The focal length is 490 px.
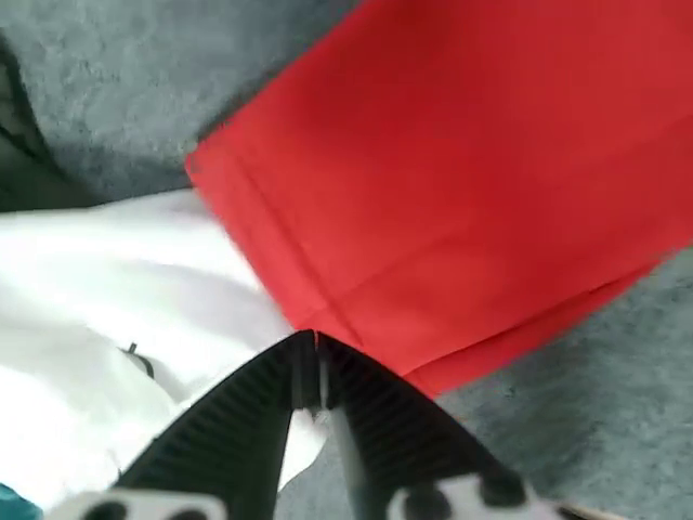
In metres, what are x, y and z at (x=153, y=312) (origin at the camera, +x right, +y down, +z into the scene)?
(-0.071, 0.020, 0.183)

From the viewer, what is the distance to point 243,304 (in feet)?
0.647

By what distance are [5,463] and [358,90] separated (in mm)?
186

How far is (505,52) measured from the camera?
173 mm

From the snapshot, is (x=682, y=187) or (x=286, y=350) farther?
(x=682, y=187)

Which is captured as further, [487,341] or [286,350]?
[487,341]

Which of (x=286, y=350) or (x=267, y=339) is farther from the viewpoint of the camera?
(x=267, y=339)

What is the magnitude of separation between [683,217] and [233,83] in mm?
181

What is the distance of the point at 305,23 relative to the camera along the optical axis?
7.00 inches

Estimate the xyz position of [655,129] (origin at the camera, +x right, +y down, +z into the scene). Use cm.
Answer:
(11.5, -4.8, 18.1)

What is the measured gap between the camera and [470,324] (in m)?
0.200

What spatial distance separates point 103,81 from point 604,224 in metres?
0.200

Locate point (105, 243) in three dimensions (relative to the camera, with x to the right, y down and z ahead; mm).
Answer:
(-87, -6, 178)

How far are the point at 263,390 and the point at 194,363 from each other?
0.099m

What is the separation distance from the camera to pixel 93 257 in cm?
17.8

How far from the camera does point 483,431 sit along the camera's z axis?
234 mm

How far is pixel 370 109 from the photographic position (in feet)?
0.584

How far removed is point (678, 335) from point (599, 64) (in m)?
0.122

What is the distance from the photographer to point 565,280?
0.196 metres

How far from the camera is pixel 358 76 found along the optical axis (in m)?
0.175

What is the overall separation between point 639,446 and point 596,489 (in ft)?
0.099
